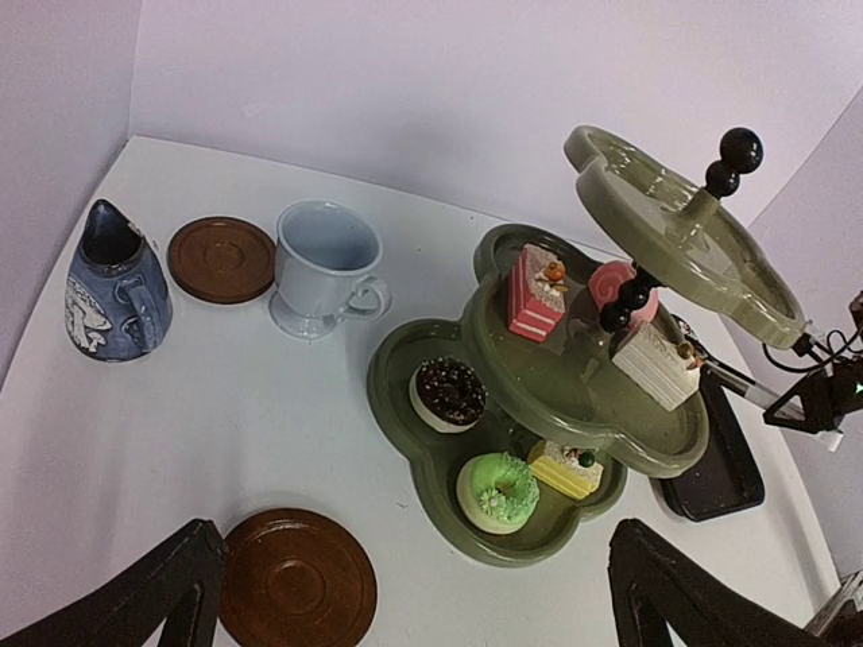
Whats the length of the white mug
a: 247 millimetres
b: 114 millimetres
b: 114 millimetres
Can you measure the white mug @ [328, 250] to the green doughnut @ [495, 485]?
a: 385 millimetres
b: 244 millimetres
b: 244 millimetres
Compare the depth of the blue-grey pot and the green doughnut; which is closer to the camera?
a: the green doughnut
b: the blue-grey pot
b: the blue-grey pot
